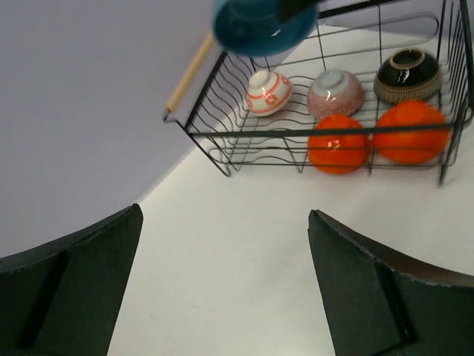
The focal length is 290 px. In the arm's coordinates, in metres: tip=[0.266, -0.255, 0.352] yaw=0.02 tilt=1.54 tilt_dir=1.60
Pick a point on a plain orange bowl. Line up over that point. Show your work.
Plain orange bowl: at (336, 155)
Where the gripper would land: (317, 334)
Error right in the picture ≈ 0.080 m
Error up in the picture ≈ 0.249 m
Picture right, in the arm's axes = (cos(yaw), sin(yaw)) = (cos(0.02), sin(0.02)) = (1.000, 0.020)
Picture up, in the arm's axes = (-sin(yaw), cos(yaw)) = (-0.020, 1.000)
Move = error right × picture right + error up × picture up = 0.080 × (1.000, 0.020) + 0.249 × (-0.020, 1.000) = (0.075, 0.251) m
Target = tip + move = (0.266, -0.255) + (0.075, 0.251) = (0.341, -0.004) m
Length of the move = √(0.075² + 0.251²) = 0.262 m
Already lined up (within 0.02 m)? 0.262 ≥ 0.02, so no
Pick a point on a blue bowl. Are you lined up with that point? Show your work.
Blue bowl: at (247, 29)
Where the gripper would land: (317, 334)
Error right in the picture ≈ 0.004 m
Error up in the picture ≈ 0.282 m
Picture right, in the arm's axes = (cos(yaw), sin(yaw)) = (cos(0.02), sin(0.02)) = (1.000, 0.020)
Picture up, in the arm's axes = (-sin(yaw), cos(yaw)) = (-0.020, 1.000)
Move = error right × picture right + error up × picture up = 0.004 × (1.000, 0.020) + 0.282 × (-0.020, 1.000) = (-0.002, 0.282) m
Target = tip + move = (0.266, -0.255) + (-0.002, 0.282) = (0.264, 0.027) m
Length of the move = √((-0.002)² + 0.282²) = 0.282 m
Lined up (within 0.02 m)? 0.282 ≥ 0.02, so no
